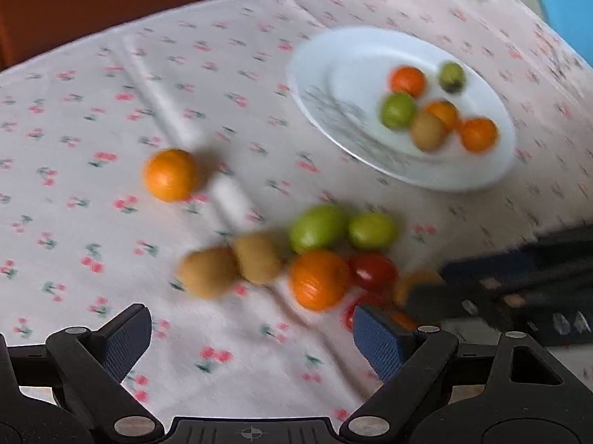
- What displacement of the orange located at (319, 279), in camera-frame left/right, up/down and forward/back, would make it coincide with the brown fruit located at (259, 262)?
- 3.0 centimeters left, 0.7 centimeters up, 1.1 centimeters forward
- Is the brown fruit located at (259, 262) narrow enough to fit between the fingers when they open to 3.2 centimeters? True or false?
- true
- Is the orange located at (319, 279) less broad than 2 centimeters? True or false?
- false
